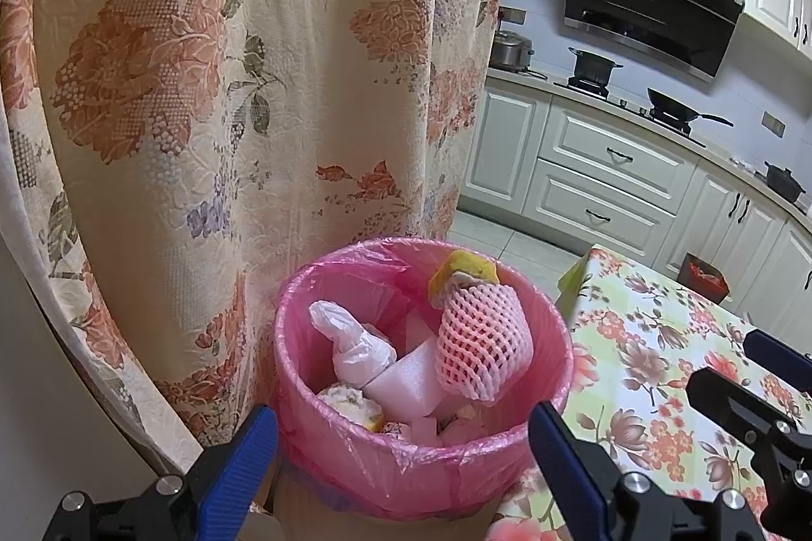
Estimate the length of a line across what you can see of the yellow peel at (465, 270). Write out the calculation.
Actual size ≈ 6.6 cm
Edge pixels: (427, 288), (490, 260)
Size in pixels = √((490 - 427)² + (288 - 260)²) = 69 px
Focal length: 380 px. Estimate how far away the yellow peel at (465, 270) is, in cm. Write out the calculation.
Depth = focal length × actual size / size in pixels = 380 × 6.6 / 69 = 36.3 cm
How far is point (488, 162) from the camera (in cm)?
172.6
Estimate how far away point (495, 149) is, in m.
1.670
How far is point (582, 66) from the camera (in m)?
1.396
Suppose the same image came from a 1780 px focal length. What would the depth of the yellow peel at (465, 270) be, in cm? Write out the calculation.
Depth = focal length × actual size / size in pixels = 1780 × 6.6 / 69 = 170.3 cm
